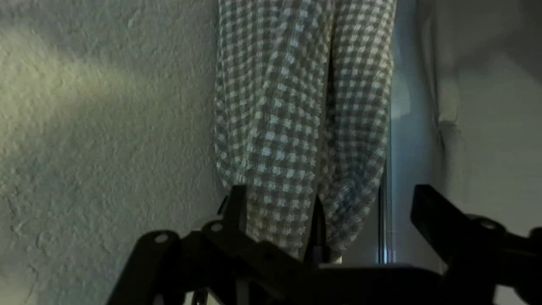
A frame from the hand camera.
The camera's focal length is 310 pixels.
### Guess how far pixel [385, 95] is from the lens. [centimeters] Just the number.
20.8

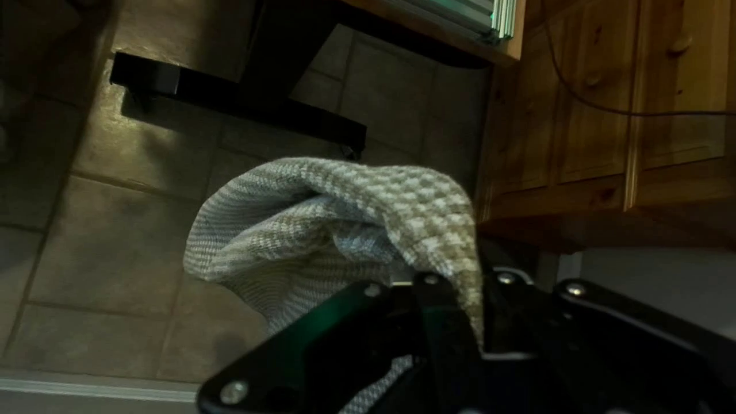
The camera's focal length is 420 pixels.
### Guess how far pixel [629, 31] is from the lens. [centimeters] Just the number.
105.3

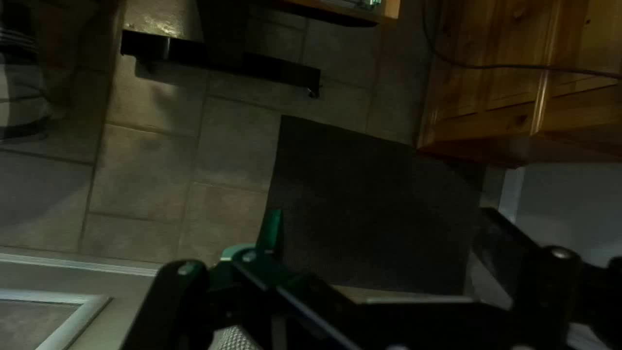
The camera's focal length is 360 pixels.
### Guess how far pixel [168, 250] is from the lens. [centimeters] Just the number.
123.8

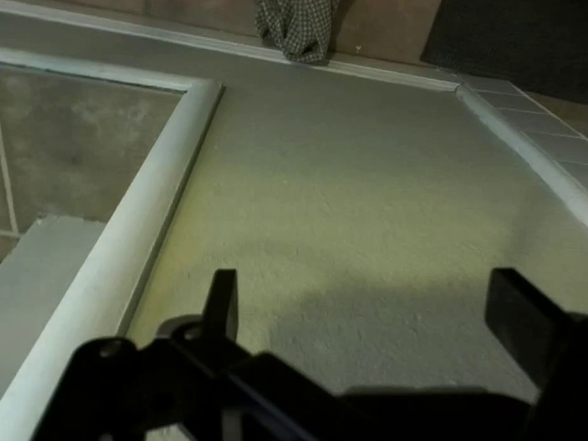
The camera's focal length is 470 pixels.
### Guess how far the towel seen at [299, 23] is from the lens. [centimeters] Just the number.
93.8

